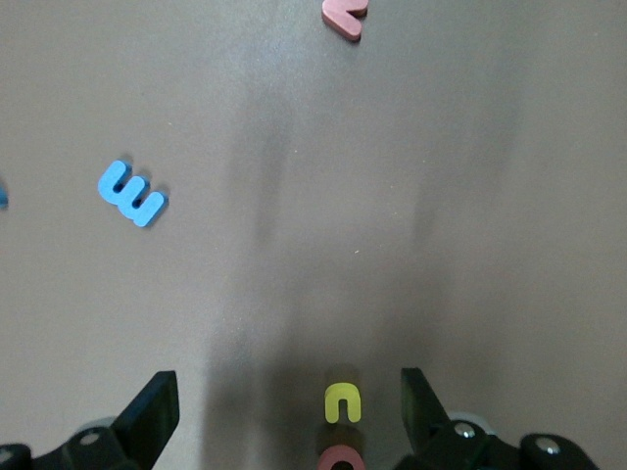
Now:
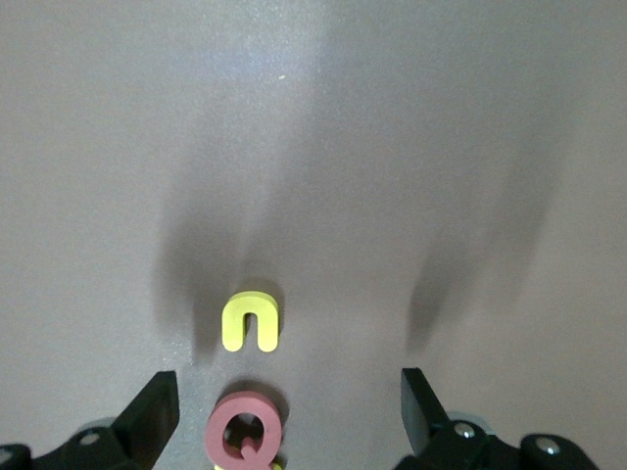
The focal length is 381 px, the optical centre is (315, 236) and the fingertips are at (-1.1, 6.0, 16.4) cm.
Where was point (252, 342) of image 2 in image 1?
[344, 416]
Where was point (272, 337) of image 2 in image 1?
[357, 413]
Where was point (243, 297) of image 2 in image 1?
[338, 389]
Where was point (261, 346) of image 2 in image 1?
[350, 418]
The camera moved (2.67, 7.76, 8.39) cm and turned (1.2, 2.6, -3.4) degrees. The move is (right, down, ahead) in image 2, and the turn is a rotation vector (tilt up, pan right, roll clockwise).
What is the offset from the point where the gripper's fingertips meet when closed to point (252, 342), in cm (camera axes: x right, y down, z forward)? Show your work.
In image 1: (344, 416)
Lens distortion: small
Corrected for the turn = (344, 416) rotated by (-1.2, -2.6, 3.4) degrees = (316, 426)
Disparity in y = 426 - 342 = 84 px
Pixels from centre = 426 - 236 = 190 px
Depth = (focal length * move down - pixels from centre * move ahead) / disparity = (381 * 7.76 - 190 * 8.39) / 84 = (2956.56 - 1594.1) / 84 = 1362.46 / 84 = 16.2 cm
Right of the camera = (x - centre x) * depth / focal length = (252 - 315) * 16.2 / 381 = -2.7 cm
Down from the camera = (y - centre y) * depth / focal length = (342 - 236) * 16.2 / 381 = 4.5 cm
From the fingertips = (right, down, depth) - fingertips = (-2.7, 4.5, 16.2) - (-1.1, 6.0, 16.4) = (-1.6, -1.5, -0.2) cm
Would the fingertips close on that exact spot? maybe
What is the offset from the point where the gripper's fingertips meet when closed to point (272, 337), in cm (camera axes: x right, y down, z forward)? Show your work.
In image 1: (357, 413)
Lens distortion: small
Corrected for the turn = (357, 413) rotated by (-1.2, -2.6, 3.4) degrees = (329, 424)
Disparity in y = 424 - 337 = 87 px
Pixels from centre = 424 - 236 = 188 px
Depth = (focal length * move down - pixels from centre * move ahead) / disparity = (381 * 7.76 - 188 * 8.39) / 87 = (2956.56 - 1577.32) / 87 = 1379.24 / 87 = 15.9 cm
Right of the camera = (x - centre x) * depth / focal length = (272 - 315) * 15.9 / 381 = -1.8 cm
Down from the camera = (y - centre y) * depth / focal length = (337 - 236) * 15.9 / 381 = 4.2 cm
From the fingertips = (right, down, depth) - fingertips = (-1.8, 4.2, 15.9) - (-1.1, 6.0, 16.4) = (-0.7, -1.8, -0.5) cm
Would the fingertips close on that exact spot? maybe
